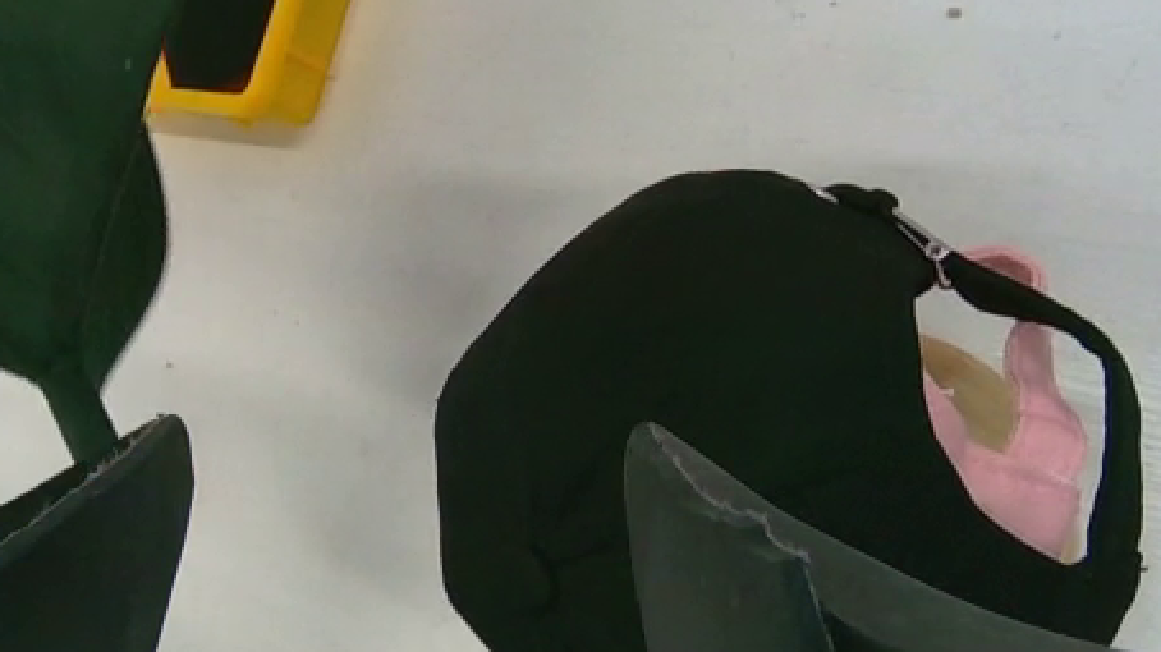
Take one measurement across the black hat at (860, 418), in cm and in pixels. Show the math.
Physical span ≈ 17.2 cm
Edges: (444, 543), (1110, 344)
Span in the image = √((1110 − 444)² + (543 − 344)²) = 695 px
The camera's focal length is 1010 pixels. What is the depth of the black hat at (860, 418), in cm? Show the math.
Distance from the camera = focal length × physical span / span in the image = 1010 × 17.2 / 695 = 25.0 cm
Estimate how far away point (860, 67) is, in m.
0.466
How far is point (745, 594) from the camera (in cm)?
9.2
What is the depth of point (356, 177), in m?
0.646
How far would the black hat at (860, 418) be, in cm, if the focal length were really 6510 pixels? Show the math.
Distance from the camera = focal length × physical span / span in the image = 6510 × 17.2 / 695 = 161.1 cm
